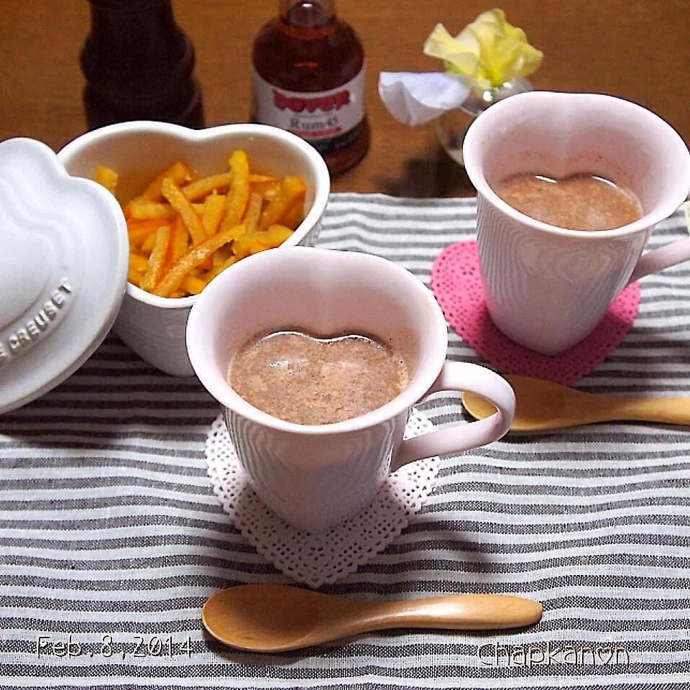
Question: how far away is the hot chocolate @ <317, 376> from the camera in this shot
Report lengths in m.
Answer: 0.505

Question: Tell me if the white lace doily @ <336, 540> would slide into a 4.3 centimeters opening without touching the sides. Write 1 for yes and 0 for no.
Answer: 0

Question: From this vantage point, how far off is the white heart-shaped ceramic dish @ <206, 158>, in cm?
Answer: 59.6

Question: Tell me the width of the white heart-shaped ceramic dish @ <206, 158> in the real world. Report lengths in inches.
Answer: 4.5

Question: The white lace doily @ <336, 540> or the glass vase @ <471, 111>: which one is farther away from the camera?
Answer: glass vase

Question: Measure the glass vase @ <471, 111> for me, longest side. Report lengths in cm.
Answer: 5.5

